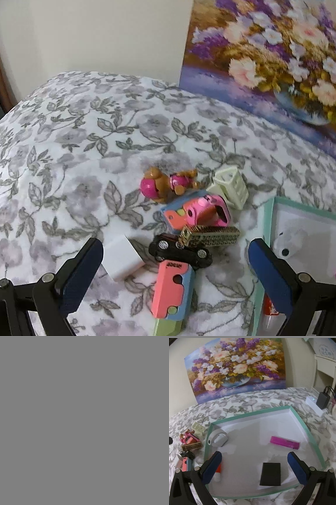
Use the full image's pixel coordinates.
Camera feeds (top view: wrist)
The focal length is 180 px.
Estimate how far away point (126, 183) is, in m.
0.256
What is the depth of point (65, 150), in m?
0.278
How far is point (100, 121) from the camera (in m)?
0.325
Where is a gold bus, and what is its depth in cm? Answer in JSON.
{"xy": [209, 235], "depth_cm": 18.9}
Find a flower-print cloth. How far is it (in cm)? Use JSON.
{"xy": [58, 163], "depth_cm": 26.0}
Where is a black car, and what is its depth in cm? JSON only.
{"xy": [179, 249], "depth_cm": 18.5}
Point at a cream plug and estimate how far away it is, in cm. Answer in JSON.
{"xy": [229, 187], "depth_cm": 21.3}
